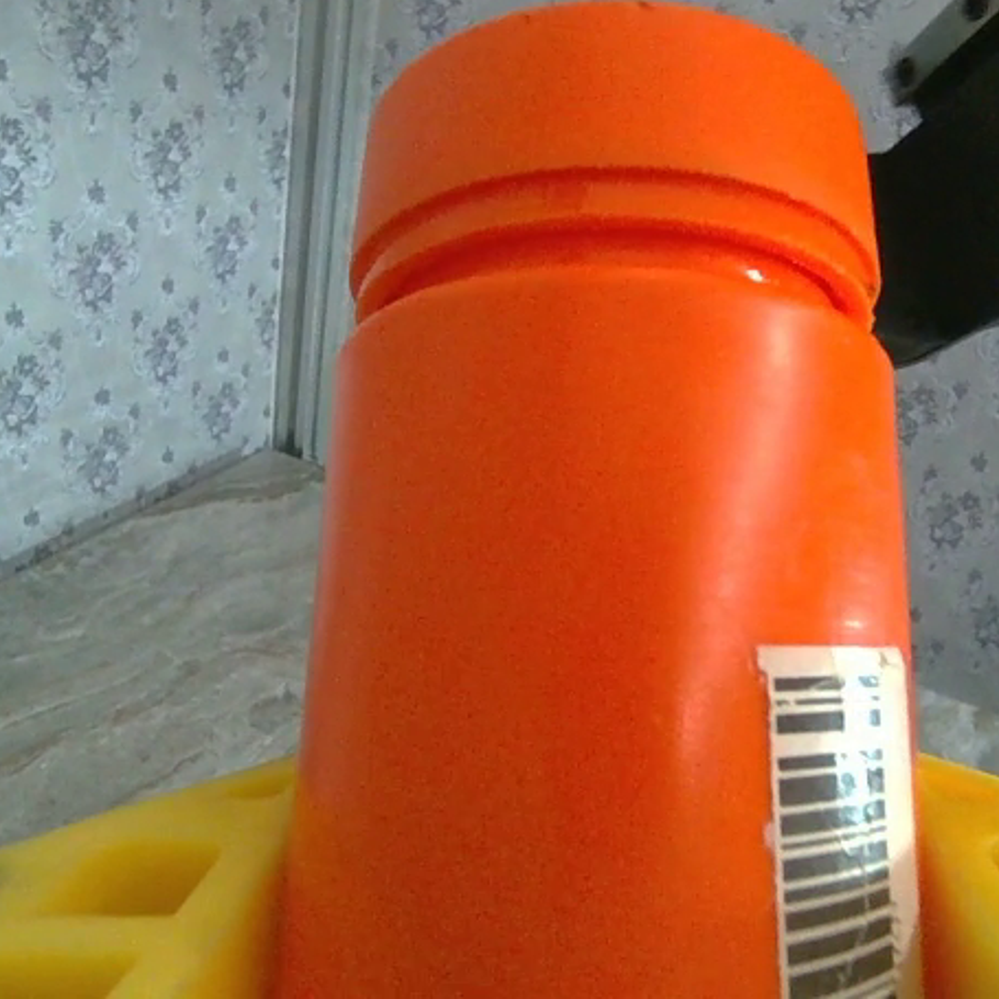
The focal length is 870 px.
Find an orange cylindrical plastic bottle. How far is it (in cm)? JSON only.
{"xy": [613, 473], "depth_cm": 5.8}
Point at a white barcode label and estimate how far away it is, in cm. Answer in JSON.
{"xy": [837, 701], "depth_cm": 5.9}
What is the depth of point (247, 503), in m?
0.629
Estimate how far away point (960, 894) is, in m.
0.061
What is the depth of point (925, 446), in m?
0.614
